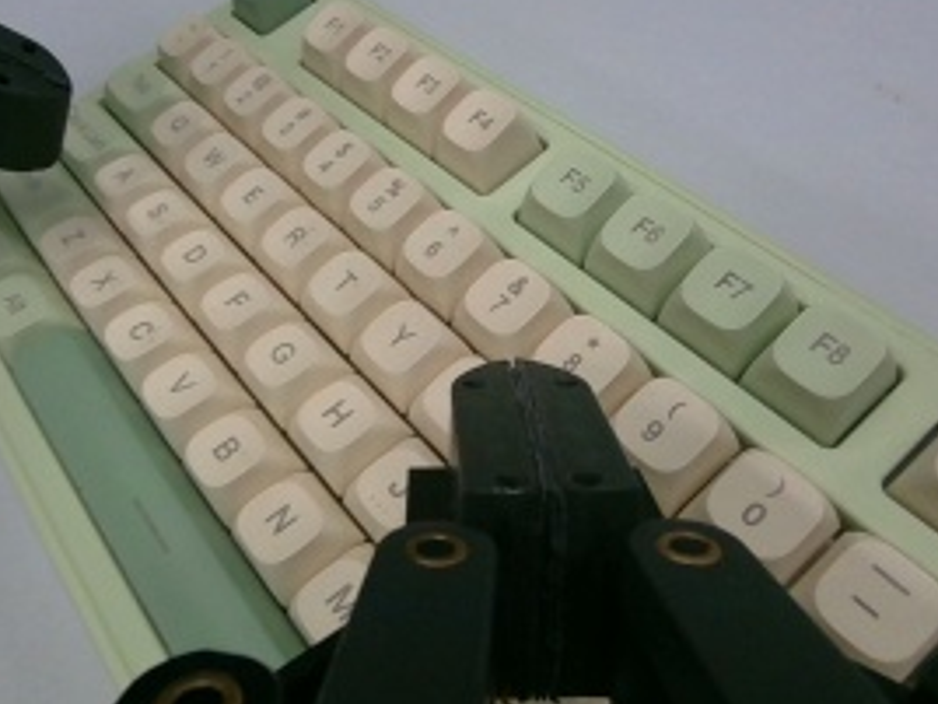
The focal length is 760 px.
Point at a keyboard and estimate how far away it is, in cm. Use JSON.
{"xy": [320, 225], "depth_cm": 16.4}
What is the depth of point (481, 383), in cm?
9.9
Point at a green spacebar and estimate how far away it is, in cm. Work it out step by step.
Position in the image: (208, 604)
Edge pixels: (105, 534), (188, 476)
Span in the image = √((188 - 105)² + (534 - 476)²) = 101 px
True span ≈ 1.8 cm
Distance from the camera = focal length · true span / span in the image = 760 · 1.8 / 101 = 13.5 cm
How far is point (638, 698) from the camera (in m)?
0.069
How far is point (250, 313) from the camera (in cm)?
15.5
